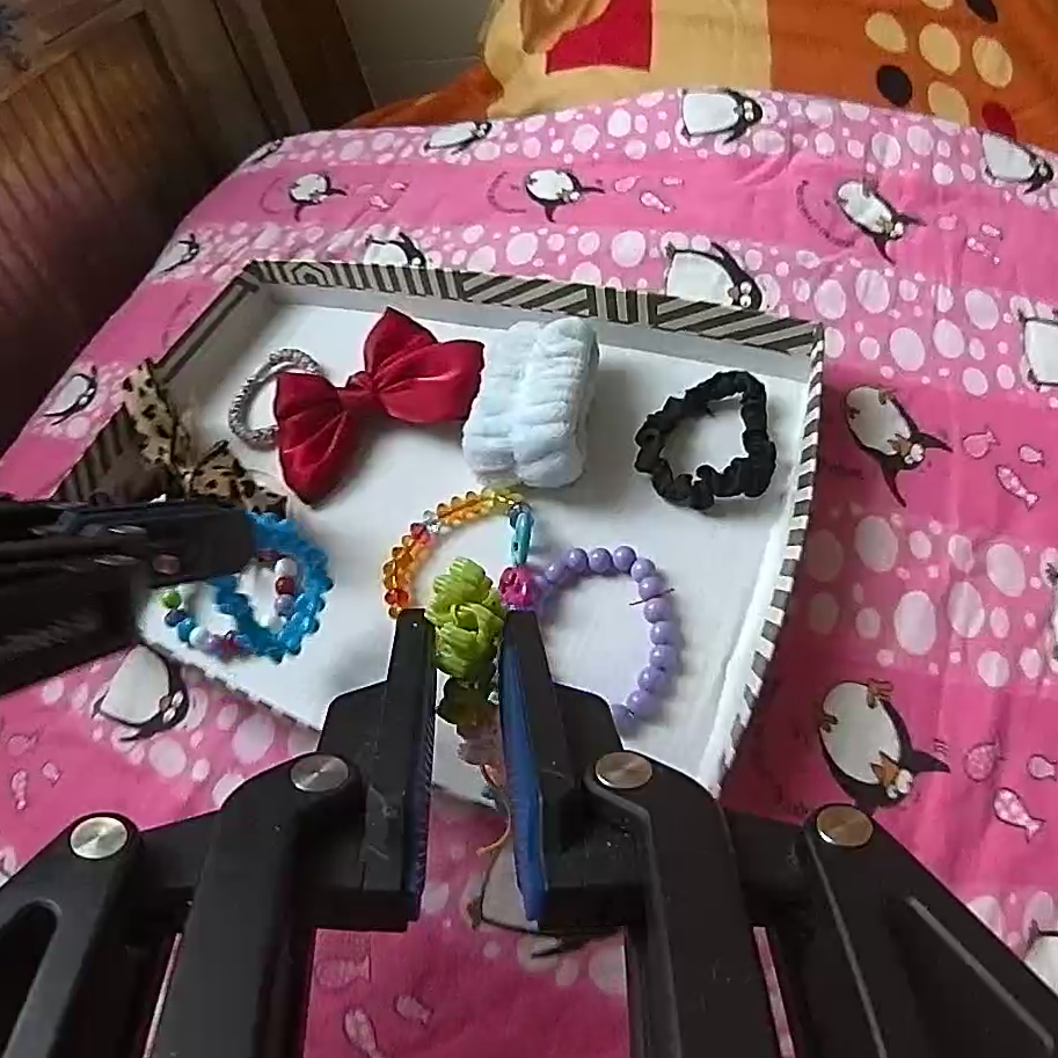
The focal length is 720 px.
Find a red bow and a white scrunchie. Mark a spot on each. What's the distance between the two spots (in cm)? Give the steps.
Red bow: pixel (421, 379), depth ≈ 33.1 cm
White scrunchie: pixel (524, 431), depth ≈ 27.9 cm
Gap across the image ≈ 5.0 cm
Depth gap = 33.1 - 27.9 = 5.2 cm
Straight-line distance = √(gap across the image² + depth gap²) = √(5.0² + 5.2²) = 7.2 cm
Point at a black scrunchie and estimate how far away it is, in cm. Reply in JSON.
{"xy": [749, 473], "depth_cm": 26.2}
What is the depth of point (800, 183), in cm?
35.3
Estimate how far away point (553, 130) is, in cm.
44.5
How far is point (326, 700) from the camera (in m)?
0.26
